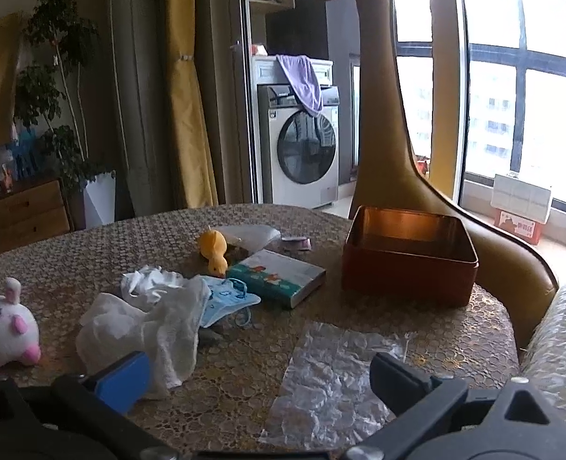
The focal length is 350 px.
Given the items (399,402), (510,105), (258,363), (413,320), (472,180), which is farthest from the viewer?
(472,180)

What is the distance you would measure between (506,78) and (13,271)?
8.844ft

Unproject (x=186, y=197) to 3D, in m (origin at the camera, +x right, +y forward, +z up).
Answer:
(-0.492, 1.749, 0.172)

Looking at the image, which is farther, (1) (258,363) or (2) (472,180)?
(2) (472,180)

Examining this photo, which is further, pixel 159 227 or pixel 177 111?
pixel 177 111

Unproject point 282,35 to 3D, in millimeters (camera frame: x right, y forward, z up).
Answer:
(16, 2312, 1444)

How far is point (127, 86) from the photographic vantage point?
160.3 centimetres

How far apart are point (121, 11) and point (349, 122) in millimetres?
1663

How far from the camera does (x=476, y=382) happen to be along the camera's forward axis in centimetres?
28.3

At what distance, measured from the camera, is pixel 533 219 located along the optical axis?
5.759 feet

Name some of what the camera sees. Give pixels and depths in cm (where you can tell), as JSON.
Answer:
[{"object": "yellow duck plush", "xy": [214, 249], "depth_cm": 51.7}, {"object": "red-brown square tin", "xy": [409, 258], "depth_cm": 40.6}, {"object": "light blue face mask", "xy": [228, 301], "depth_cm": 37.5}, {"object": "clear plastic wrapper", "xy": [252, 235]}]

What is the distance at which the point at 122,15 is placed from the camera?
1442mm

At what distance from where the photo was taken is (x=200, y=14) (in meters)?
1.51

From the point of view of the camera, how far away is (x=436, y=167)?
1.01 metres

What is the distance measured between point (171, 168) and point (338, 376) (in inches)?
64.21

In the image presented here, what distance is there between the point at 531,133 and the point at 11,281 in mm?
2625

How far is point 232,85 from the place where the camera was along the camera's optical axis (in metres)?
1.65

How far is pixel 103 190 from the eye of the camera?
1.71 metres
